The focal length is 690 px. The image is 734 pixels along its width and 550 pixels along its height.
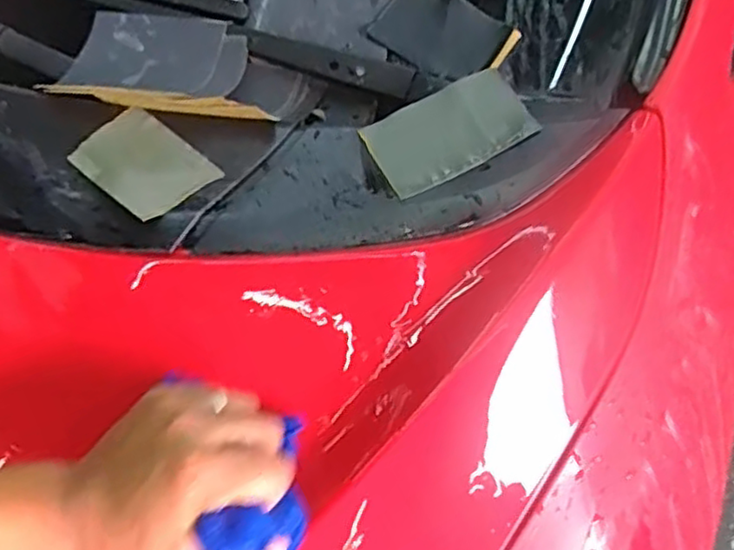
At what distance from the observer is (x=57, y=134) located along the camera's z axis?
559 mm

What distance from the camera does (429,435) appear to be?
430 mm

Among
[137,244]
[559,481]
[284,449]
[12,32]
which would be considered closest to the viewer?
[284,449]

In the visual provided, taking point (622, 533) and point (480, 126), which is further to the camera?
point (480, 126)

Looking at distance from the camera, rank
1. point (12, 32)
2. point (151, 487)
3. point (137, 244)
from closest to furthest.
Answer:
point (151, 487)
point (137, 244)
point (12, 32)

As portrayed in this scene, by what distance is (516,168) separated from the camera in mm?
500

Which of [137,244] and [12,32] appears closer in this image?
[137,244]

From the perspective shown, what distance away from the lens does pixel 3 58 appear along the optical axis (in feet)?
2.157

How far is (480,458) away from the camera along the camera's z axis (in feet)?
1.432

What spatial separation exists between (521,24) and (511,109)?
12.8 centimetres

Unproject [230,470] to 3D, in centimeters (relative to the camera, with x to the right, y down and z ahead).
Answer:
(-7.0, 10.0, 35.3)

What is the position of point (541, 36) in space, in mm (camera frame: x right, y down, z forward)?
(150, -205, 590)

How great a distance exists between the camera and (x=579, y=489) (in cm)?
44.8

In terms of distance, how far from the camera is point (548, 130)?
507 mm

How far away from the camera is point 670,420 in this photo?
0.498 metres

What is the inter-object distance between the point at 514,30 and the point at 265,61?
8.53 inches

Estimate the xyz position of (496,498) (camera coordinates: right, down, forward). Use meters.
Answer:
(0.081, 0.140, 0.433)

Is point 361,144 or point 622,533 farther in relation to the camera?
point 361,144

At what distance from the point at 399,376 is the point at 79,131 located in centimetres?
33.2

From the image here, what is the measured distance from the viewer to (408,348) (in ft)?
1.421

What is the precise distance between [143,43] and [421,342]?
395mm

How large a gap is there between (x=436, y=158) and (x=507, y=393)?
0.177 m

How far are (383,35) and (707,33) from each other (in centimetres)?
26.6
